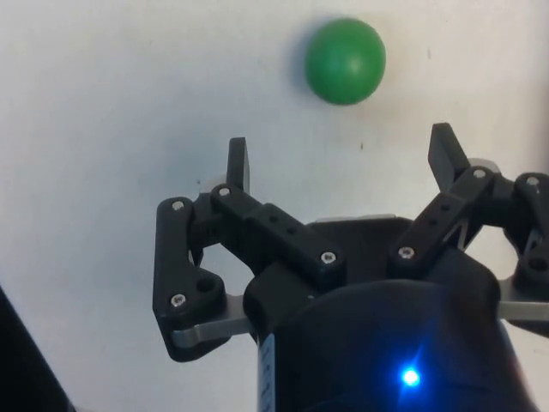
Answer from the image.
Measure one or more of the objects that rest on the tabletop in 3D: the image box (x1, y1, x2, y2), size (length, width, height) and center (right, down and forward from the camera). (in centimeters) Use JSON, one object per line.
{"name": "green ball", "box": [305, 18, 386, 105], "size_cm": [3.9, 3.9, 4.5], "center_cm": [3.6, -8.1, 27.9]}

